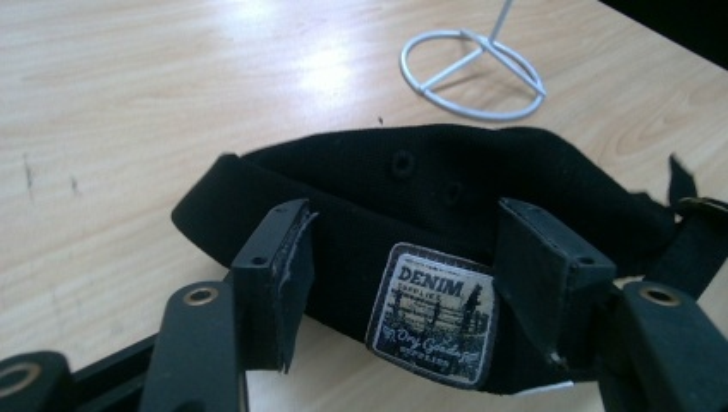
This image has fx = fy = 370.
Prompt: Work out whether the cap near (430, 172) or the spot at (14, 191) is the more distant one. Tell me briefly.
Response: the spot at (14, 191)

Prompt: Work out whether the spot at (594, 93) or the spot at (579, 352) is the more distant one. Tell me briefly.
Response: the spot at (594, 93)

Prompt: Work out whether the spot at (218, 306) or the spot at (359, 50) is the more distant one. Tell me briefly.
Response: the spot at (359, 50)

